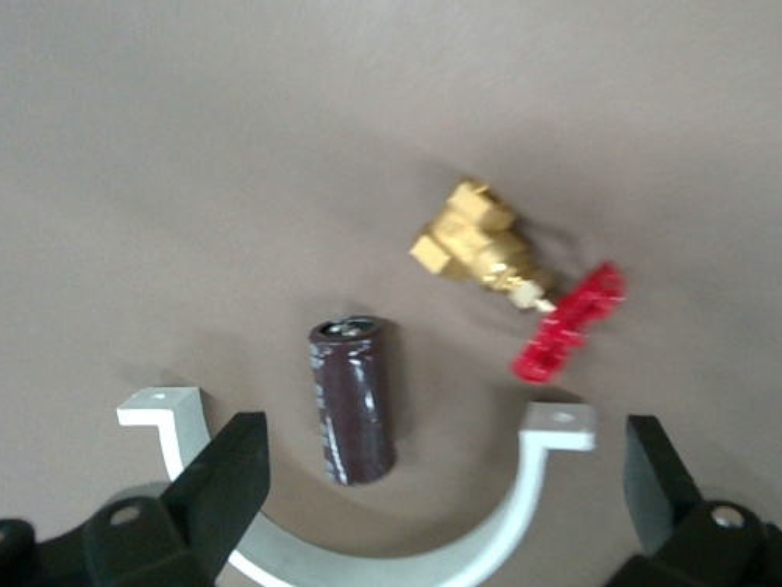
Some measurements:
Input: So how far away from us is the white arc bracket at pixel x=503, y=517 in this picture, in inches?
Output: The estimated depth of the white arc bracket at pixel x=503, y=517 from the camera is 9.5 in.
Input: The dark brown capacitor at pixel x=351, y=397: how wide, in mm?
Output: From the image, the width of the dark brown capacitor at pixel x=351, y=397 is estimated at 28 mm.
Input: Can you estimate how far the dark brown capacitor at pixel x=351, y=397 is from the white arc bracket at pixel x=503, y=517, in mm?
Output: The real-world distance between the white arc bracket at pixel x=503, y=517 and the dark brown capacitor at pixel x=351, y=397 is approximately 78 mm.
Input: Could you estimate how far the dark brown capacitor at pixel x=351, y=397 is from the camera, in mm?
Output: The camera sees the dark brown capacitor at pixel x=351, y=397 at a depth of 235 mm.
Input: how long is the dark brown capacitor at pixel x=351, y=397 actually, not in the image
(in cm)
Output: The true length of the dark brown capacitor at pixel x=351, y=397, not its pixel size, is 6.6 cm.
